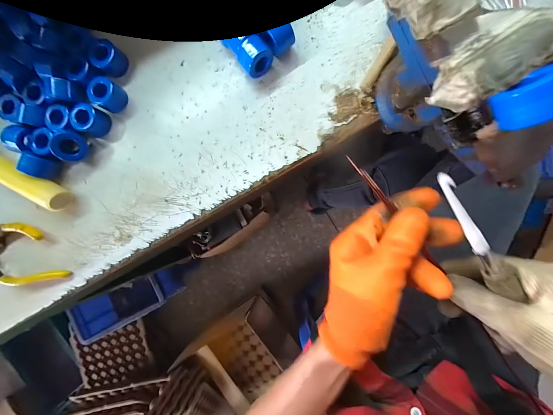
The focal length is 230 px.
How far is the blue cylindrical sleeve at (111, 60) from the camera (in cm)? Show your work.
Opposite edges: (91, 46), (126, 72)
Real size: about 4.3 cm
Size in the image = sqrt((126 - 91)^2 + (72 - 46)^2) = 44 px
Depth = focal length * real size / size in the image = 230 * 4.3 / 44 = 22.5 cm
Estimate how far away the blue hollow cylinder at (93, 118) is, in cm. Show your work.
Opposite edges: (70, 110), (109, 131)
Real size: about 4.5 cm
Size in the image = sqrt((109 - 70)^2 + (131 - 110)^2) = 44 px
Depth = focal length * real size / size in the image = 230 * 4.5 / 44 = 23.5 cm
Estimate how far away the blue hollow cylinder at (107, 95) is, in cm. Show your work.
Opposite edges: (88, 84), (127, 104)
Real size: about 4.4 cm
Size in the image = sqrt((127 - 88)^2 + (104 - 84)^2) = 44 px
Depth = focal length * real size / size in the image = 230 * 4.4 / 44 = 23.0 cm
